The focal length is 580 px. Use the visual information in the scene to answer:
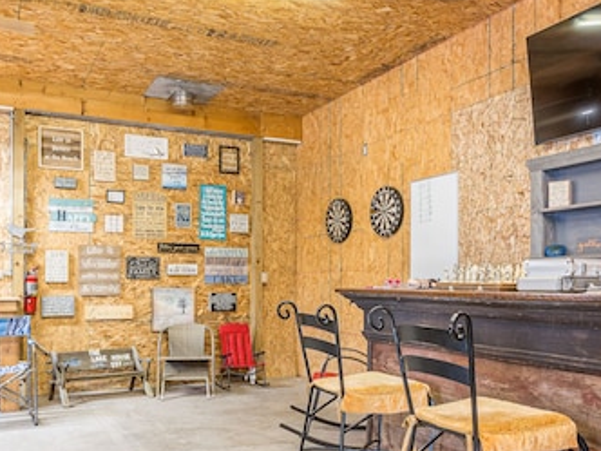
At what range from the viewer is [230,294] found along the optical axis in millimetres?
7058

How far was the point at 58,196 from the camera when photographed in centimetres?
627

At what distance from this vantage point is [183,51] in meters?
5.55

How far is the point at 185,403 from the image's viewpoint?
18.4 feet

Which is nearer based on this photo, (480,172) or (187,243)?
(480,172)

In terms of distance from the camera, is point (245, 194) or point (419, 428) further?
point (245, 194)

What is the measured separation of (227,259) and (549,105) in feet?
13.4

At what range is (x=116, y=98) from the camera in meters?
6.61

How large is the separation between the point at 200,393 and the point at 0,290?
7.68 ft

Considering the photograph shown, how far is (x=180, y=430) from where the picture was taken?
15.0 ft

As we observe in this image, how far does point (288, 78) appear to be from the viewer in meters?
6.27

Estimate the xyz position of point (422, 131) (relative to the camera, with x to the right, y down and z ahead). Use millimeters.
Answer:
(1130, -858, 5566)

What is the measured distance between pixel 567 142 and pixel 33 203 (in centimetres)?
511

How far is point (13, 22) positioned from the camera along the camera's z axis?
4173mm

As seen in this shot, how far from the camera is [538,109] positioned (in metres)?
4.29

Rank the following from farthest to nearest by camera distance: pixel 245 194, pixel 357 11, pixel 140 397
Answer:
pixel 245 194, pixel 140 397, pixel 357 11

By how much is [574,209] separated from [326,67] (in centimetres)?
289

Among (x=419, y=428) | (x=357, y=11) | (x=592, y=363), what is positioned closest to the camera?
(x=592, y=363)

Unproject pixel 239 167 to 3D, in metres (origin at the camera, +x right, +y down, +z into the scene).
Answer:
(-0.76, -0.70, 7.28)

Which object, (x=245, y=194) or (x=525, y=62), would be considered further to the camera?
(x=245, y=194)

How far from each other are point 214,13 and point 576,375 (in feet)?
12.5

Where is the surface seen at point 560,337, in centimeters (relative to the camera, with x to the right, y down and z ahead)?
(107, 47, 240)

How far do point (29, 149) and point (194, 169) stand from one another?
5.91 ft
